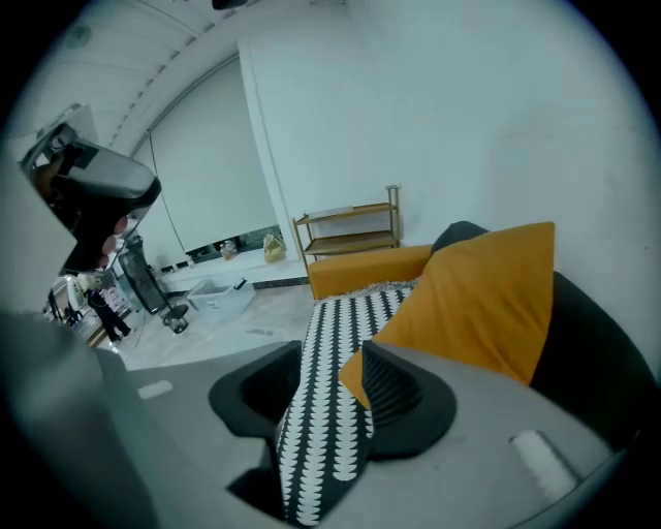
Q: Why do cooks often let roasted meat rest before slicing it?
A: Resting helps the meat hold on to more of its juices when it is cut.
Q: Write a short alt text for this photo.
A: A wide-angle view from a gripper facing a sofa with cushions and a patterned cloth in a pale room.
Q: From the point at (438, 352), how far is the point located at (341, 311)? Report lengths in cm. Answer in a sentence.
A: The estimated distance from the point located at (341, 311) to the point at (438, 352) is 42.0 centimetres.
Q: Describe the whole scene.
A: A gripper with dark fingers reaches toward a sofa that has cushions and a black-and-white patterned cloth on it. Behind the sofa are a pale wall, a small wooden shelf and a large window covered by a blind. On the left, the room opens out to a pale floor with a clear plastic container and other items.
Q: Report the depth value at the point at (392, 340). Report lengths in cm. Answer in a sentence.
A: Relative to the camera, the point at (392, 340) sits at a depth of 31.9 centimetres.
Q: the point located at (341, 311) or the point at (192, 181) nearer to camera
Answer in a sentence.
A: Looking at the point located at (341, 311) and the point at (192, 181), what sits nearer the lens is the point located at (341, 311).
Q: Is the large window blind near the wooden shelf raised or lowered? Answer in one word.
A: Lowered
